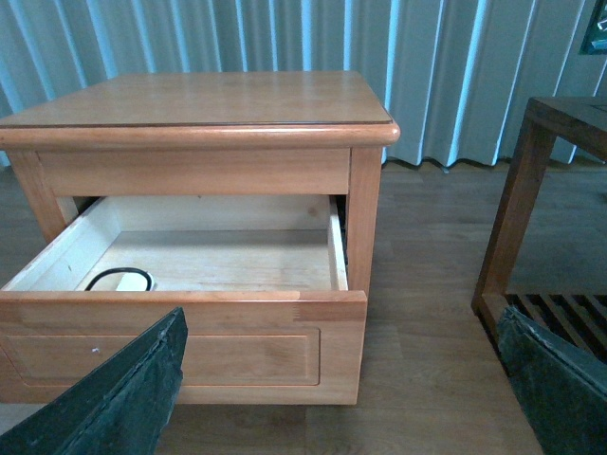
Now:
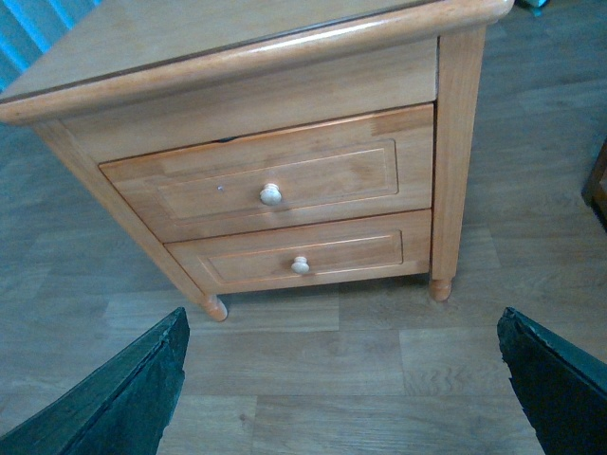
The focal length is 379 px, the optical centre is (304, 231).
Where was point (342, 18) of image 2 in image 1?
[285, 122]
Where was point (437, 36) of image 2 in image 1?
[350, 147]
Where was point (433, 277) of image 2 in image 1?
hidden
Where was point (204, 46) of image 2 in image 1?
[179, 121]
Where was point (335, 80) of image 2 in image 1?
[274, 164]
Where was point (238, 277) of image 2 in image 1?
hidden
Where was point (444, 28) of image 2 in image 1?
[354, 142]
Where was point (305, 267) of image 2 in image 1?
hidden
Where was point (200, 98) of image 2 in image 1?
[166, 158]
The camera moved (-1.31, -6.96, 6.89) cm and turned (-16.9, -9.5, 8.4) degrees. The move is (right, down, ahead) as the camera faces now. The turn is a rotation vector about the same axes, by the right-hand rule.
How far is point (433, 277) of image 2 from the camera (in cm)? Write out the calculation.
In image 1: hidden, so can't triangulate
Depth by eye ≈ 58.4 cm
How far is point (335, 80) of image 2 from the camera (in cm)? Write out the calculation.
In image 1: (274, 164)
Lens distortion: small
Without the rotation = (274, 164) rotated by (16.9, 9.5, -8.4) degrees = (318, 40)
Disparity in y = 40 - 80 = -40 px
Pixels from centre = 40 - 231 = -191 px
Depth = (focal length * move down - pixels from centre * move ahead) / disparity = (379 * (-6.96) - (-191) * 6.89) / (-40) = (-2637.84 - (-1315.99)) / (-40) = -1321.85 / (-40) = 33.0 cm
